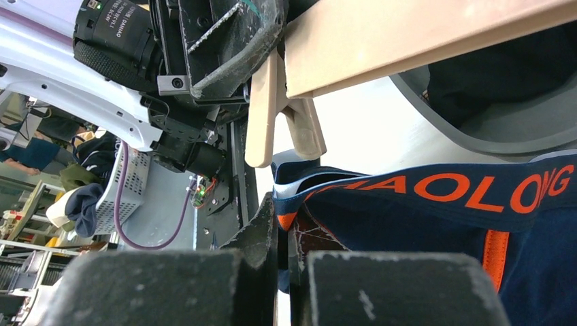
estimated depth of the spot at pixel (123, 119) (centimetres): 41.1
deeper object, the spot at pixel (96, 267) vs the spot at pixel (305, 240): spot at pixel (305, 240)
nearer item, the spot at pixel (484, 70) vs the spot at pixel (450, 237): spot at pixel (450, 237)
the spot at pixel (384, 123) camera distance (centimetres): 35.0
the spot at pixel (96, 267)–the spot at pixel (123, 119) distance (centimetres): 43.8
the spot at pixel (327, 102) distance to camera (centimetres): 43.5
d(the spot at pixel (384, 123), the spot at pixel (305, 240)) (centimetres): 29.6
